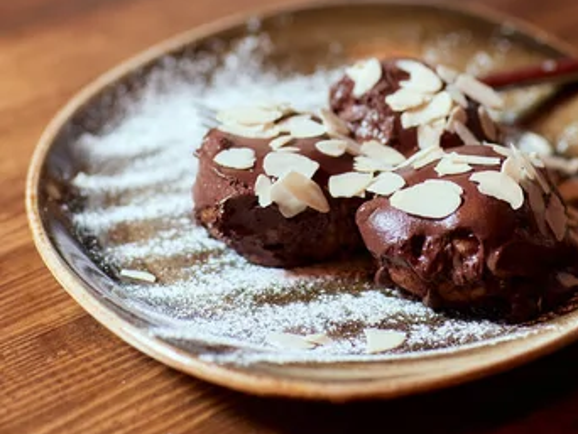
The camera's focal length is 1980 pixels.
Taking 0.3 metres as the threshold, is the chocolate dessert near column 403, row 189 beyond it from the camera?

Yes

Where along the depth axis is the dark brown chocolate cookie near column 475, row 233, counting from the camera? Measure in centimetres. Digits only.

59

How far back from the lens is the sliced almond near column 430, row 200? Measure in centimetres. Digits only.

60

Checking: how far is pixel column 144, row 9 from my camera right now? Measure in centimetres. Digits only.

81

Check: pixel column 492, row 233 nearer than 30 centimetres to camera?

No

